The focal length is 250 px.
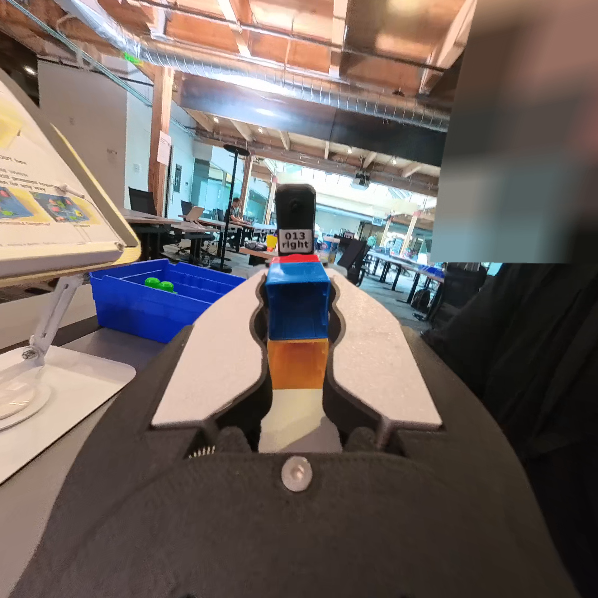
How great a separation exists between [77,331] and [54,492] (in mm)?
294

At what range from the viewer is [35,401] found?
270 mm

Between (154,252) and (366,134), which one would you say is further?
(366,134)

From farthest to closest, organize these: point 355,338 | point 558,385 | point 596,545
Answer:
point 558,385 → point 596,545 → point 355,338

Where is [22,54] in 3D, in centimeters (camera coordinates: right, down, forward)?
(-528.9, -467.5, 480.0)

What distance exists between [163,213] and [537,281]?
486.9 cm

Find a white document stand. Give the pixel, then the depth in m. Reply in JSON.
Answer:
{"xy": [56, 311], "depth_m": 0.304}

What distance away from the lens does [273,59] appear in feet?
11.396

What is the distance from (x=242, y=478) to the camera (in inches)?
1.90

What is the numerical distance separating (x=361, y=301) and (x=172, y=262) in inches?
166.87

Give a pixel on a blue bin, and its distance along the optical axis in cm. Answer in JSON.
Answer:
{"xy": [139, 310], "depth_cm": 42.2}

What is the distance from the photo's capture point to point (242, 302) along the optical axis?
0.342ft

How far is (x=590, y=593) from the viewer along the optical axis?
0.188 meters

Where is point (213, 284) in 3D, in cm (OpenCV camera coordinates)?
(-20.6, -3.6, 60.7)

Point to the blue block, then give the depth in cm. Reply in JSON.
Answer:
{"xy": [297, 307], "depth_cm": 12.4}

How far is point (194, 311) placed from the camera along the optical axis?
0.406 m

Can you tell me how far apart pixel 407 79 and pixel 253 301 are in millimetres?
4675

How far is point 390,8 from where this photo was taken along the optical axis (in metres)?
2.682

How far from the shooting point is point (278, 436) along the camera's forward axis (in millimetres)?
307

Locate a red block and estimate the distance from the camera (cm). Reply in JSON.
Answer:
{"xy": [294, 258], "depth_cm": 14.6}

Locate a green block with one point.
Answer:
(156, 283)

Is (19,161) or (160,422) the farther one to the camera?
(19,161)

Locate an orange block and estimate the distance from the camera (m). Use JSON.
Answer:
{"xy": [297, 362], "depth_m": 0.135}
